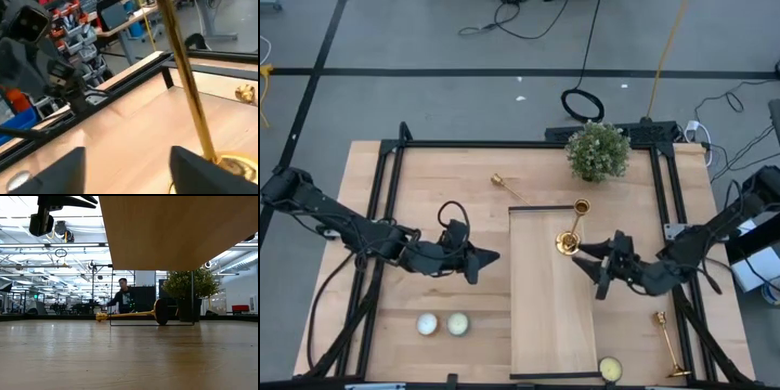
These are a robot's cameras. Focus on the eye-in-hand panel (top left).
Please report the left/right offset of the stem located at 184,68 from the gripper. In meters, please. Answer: My estimate is 0.029 meters right.
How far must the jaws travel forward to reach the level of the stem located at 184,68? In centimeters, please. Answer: Still 2.4 centimeters.
